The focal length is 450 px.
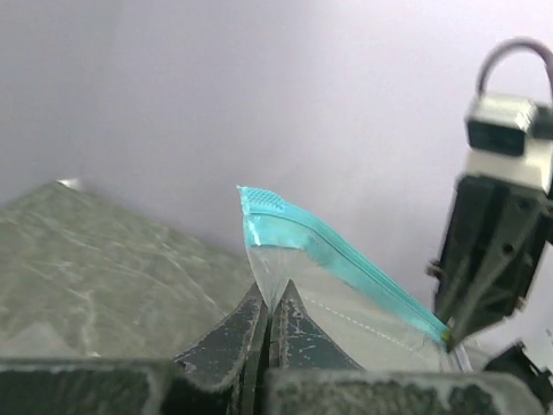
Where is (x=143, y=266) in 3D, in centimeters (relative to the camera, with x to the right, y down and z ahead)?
(-20.5, 9.1, 69.1)

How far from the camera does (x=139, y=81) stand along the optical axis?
791 mm

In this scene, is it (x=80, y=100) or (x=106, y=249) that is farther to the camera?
(x=80, y=100)

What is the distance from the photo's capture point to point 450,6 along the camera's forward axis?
68.0 cm

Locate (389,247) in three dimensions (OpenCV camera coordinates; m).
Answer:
(0.215, 0.077, 0.838)

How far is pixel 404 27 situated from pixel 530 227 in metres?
0.50

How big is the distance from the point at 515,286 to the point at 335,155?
0.50 m

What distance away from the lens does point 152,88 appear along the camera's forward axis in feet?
2.60

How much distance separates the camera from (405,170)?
78.1 centimetres

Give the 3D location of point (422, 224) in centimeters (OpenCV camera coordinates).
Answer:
(26.9, 3.1, 81.2)

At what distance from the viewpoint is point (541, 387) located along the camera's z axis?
53.6cm

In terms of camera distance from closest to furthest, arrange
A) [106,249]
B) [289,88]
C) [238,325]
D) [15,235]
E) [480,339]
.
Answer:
1. [238,325]
2. [15,235]
3. [106,249]
4. [289,88]
5. [480,339]

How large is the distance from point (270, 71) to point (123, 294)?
42.3 centimetres

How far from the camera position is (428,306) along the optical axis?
0.87 meters

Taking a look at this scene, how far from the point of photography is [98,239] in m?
0.70

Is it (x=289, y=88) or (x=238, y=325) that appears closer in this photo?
(x=238, y=325)

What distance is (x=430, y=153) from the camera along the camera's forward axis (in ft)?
2.51

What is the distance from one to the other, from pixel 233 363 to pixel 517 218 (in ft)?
0.92

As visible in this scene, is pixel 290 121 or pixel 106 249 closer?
pixel 106 249

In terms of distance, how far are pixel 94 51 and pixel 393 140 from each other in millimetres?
515

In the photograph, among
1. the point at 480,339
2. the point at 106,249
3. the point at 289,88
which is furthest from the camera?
the point at 480,339

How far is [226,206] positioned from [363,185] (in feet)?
0.85

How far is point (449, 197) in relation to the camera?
78.9 centimetres
